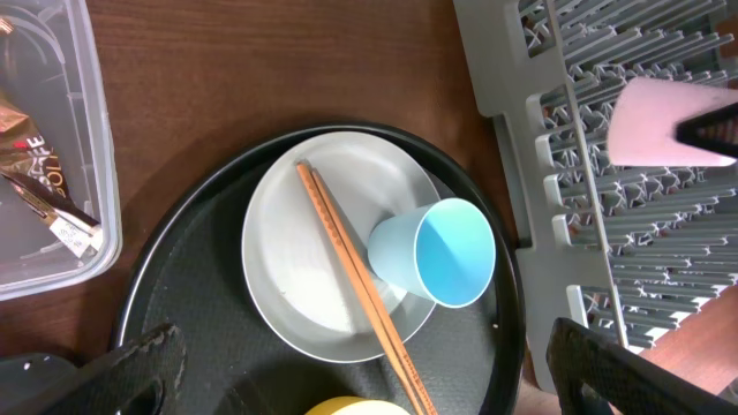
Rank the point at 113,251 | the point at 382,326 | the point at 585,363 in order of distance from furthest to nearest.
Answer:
the point at 382,326
the point at 113,251
the point at 585,363

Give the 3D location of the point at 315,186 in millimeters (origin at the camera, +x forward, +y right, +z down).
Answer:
(306, -44, -18)

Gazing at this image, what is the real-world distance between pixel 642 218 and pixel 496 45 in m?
0.277

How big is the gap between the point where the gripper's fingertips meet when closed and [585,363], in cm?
5.0

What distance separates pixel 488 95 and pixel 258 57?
0.241 meters

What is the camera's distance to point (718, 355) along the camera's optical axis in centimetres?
61.7

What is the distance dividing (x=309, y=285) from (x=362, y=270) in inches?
1.76

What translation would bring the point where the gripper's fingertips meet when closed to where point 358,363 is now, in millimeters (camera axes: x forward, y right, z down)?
(225, -9, 99)

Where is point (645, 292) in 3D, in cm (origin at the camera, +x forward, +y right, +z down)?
(50.4, 37.4, 11.4)

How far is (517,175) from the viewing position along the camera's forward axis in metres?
0.402

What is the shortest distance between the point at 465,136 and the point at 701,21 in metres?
0.502

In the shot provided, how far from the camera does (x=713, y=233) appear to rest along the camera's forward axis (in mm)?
512

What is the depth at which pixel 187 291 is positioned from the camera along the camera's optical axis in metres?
0.264

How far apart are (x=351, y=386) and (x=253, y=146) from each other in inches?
8.33

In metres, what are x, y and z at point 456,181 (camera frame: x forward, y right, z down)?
(0.376, 0.086, -0.027)

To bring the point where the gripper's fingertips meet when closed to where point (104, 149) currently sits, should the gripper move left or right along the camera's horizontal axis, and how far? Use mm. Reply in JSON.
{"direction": "left", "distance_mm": 118}

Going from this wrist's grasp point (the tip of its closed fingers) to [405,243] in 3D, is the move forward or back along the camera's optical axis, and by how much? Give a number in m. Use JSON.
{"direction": "forward", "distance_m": 0.169}

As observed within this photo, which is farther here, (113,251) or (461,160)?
(461,160)

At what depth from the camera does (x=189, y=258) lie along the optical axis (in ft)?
0.876

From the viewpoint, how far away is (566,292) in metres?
0.369

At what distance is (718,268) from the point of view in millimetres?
518

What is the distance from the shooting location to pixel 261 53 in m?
0.312

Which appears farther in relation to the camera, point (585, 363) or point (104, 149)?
point (104, 149)

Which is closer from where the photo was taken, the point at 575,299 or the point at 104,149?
the point at 104,149

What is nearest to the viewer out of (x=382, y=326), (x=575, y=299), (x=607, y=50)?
(x=382, y=326)

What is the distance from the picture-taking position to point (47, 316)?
23.0cm

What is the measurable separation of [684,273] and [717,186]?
16.1cm
